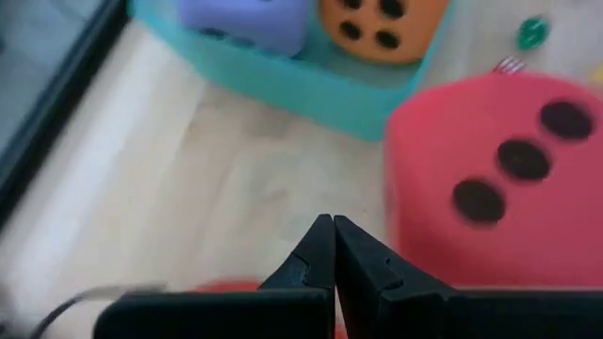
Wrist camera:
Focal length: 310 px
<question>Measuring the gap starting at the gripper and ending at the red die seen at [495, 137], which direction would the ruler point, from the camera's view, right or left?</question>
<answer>right</answer>
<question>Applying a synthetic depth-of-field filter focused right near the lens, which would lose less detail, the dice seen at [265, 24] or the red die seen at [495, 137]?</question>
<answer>the red die</answer>
